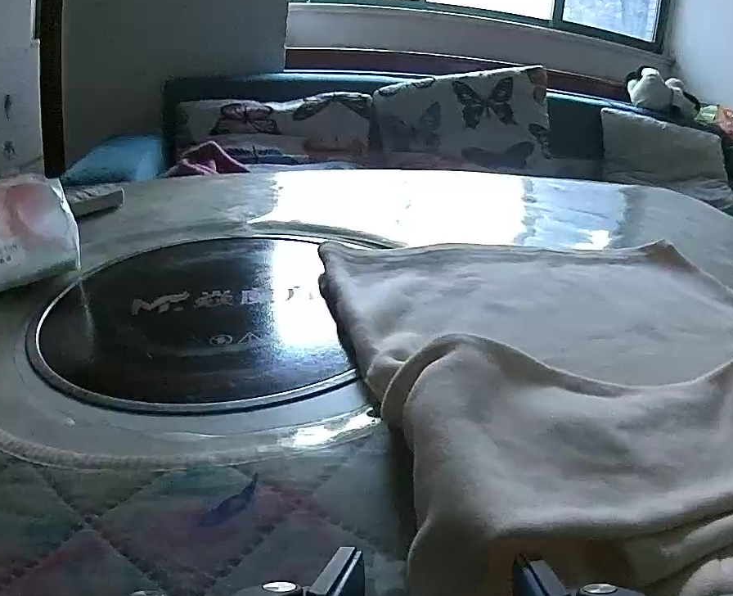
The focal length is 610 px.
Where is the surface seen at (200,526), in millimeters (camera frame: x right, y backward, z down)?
(-56, -185, 72)

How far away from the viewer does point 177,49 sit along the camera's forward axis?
1.863 m

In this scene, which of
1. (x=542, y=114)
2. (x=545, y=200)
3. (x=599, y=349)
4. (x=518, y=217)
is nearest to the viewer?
(x=599, y=349)

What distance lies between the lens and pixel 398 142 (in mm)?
1918

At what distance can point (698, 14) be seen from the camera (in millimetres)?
2580

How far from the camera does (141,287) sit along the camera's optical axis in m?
0.379

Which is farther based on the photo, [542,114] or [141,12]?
[542,114]

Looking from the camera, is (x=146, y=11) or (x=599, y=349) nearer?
(x=599, y=349)

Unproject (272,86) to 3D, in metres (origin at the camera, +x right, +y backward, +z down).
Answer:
(-0.313, -1.891, -0.694)

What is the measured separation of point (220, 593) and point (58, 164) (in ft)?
6.943

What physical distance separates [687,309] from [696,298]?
0.094ft

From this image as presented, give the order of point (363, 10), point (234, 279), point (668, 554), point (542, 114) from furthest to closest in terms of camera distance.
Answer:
1. point (363, 10)
2. point (542, 114)
3. point (234, 279)
4. point (668, 554)

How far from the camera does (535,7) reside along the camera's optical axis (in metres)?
2.747

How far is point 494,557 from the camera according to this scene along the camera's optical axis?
14.3 cm

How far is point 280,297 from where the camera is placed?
0.366m

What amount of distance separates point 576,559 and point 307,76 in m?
1.975

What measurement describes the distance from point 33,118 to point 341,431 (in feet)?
13.954

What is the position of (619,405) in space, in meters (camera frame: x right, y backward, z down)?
(0.099, -0.221, 0.040)

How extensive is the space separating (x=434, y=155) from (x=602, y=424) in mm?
1808

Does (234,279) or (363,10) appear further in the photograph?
(363,10)

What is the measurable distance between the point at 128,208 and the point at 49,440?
0.359m

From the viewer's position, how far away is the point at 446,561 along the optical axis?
14.8 cm

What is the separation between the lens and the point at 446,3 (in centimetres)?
267.4
